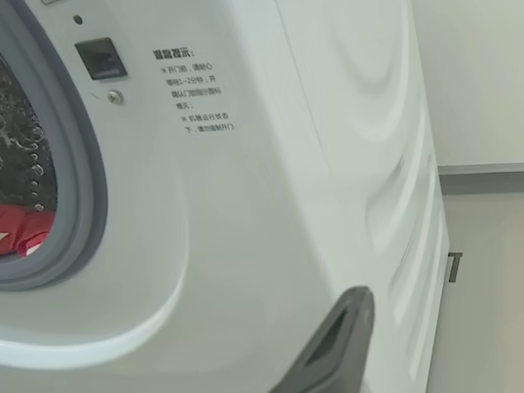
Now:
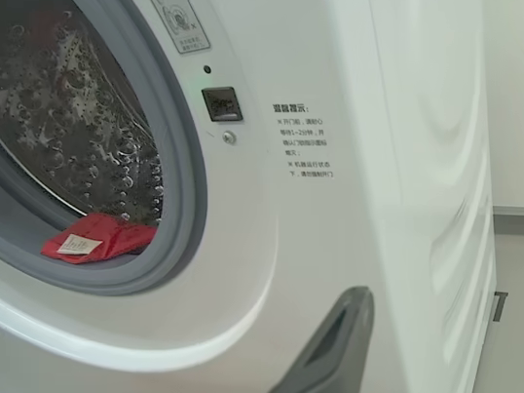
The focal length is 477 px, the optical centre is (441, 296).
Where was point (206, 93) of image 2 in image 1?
[81, 47]
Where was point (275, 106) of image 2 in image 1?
[155, 53]
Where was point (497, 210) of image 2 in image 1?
[443, 169]
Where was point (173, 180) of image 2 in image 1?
[64, 156]
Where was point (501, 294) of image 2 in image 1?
[455, 254]
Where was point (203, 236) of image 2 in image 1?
[107, 215]
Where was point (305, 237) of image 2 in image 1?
[215, 202]
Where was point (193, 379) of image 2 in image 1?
[126, 371]
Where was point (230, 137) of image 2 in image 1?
[116, 97]
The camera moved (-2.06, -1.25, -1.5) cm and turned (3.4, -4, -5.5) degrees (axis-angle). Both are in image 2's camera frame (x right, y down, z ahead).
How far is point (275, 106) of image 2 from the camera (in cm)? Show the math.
Same point in image 1: (155, 53)
Lens distortion: small
With the camera's turn undone = (155, 53) rotated by (-3.4, 4, 5.5) degrees = (227, 73)
Disparity in x = 227 - 275 = -48 px
Pixels from centre = 227 - 441 = -214 px
Depth = (focal length · move right - pixels from centre · move ahead) / disparity = (477 · (-2.06) - (-214) · (-1.5)) / (-48) = (-982.62 - 321) / (-48) = -1303.62 / (-48) = 27.2 cm
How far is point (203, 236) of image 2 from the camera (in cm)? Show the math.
Same point in image 1: (107, 215)
Lens distortion: small
With the camera's turn undone = (107, 215) rotated by (-3.4, 4, 5.5) degrees = (165, 218)
Disparity in x = 165 - 203 = -38 px
Pixels from centre = 165 - 441 = -276 px
Depth = (focal length · move right - pixels from centre · move ahead) / disparity = (477 · (-2.06) - (-276) · (-1.5)) / (-38) = (-982.62 - 414) / (-38) = -1396.62 / (-38) = 36.8 cm
